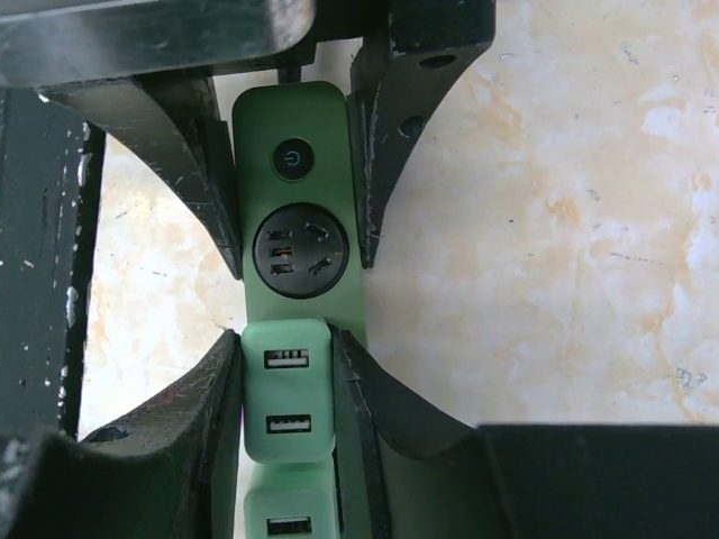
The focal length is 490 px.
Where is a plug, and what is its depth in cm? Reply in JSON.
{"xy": [284, 345], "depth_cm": 13.3}
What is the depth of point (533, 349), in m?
0.209
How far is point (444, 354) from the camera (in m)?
0.212
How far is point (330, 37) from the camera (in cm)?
13.0
